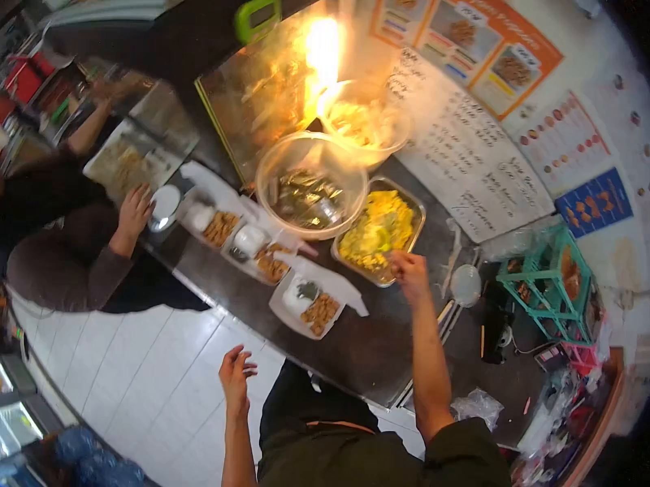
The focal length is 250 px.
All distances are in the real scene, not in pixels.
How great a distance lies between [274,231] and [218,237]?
6.60 inches

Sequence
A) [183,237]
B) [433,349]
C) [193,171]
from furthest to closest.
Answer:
1. [183,237]
2. [193,171]
3. [433,349]

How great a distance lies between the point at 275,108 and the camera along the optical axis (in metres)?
0.480

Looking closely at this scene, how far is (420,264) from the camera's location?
20.60 inches

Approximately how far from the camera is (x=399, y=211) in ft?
2.453

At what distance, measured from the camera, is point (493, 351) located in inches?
28.60

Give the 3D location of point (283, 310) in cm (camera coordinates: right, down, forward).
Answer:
(-10.8, 17.9, 64.6)

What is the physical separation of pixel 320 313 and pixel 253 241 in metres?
0.270

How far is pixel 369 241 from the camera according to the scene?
1.832 feet

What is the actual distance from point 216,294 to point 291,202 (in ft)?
1.117

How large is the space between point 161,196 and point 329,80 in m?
0.628

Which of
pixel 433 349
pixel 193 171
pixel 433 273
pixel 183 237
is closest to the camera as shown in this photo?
pixel 433 349

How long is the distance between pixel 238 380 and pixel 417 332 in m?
0.373

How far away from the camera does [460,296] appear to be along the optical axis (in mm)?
751

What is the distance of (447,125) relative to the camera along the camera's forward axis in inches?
23.14

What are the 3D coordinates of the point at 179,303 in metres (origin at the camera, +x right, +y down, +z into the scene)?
(-0.822, 0.351, 1.234)

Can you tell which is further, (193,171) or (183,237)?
(183,237)

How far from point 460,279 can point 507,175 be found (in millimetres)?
376

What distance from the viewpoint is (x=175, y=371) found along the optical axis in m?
1.243

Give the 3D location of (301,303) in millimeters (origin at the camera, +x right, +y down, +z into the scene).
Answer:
(-63, 165, 674)

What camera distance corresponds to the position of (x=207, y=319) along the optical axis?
1329 millimetres

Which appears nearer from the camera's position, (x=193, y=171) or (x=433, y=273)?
(x=193, y=171)
